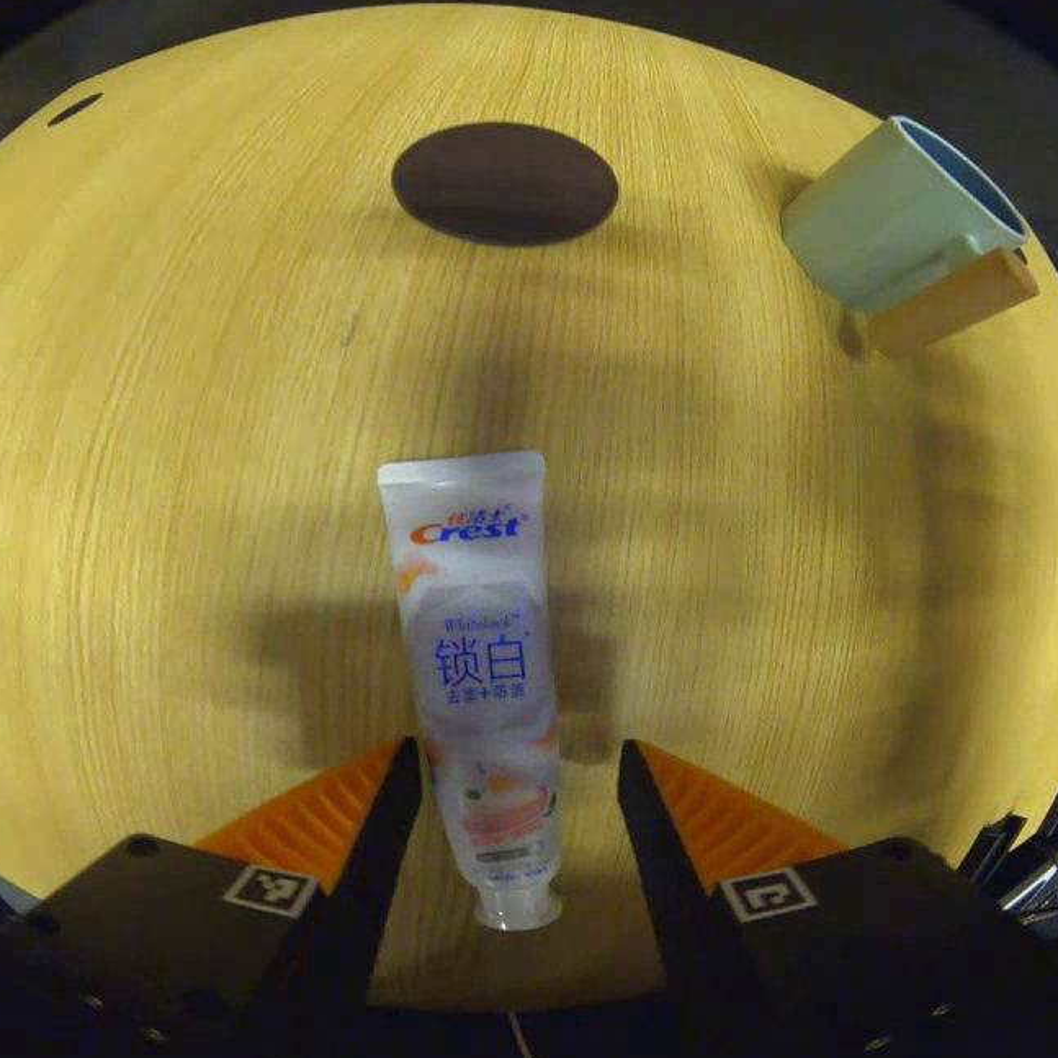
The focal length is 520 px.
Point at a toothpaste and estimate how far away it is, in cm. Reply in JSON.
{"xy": [497, 717], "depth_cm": 11.9}
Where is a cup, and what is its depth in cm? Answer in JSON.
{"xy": [905, 226], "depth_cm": 11.5}
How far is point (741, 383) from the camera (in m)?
0.159
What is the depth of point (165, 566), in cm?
12.7
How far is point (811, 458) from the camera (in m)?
0.160
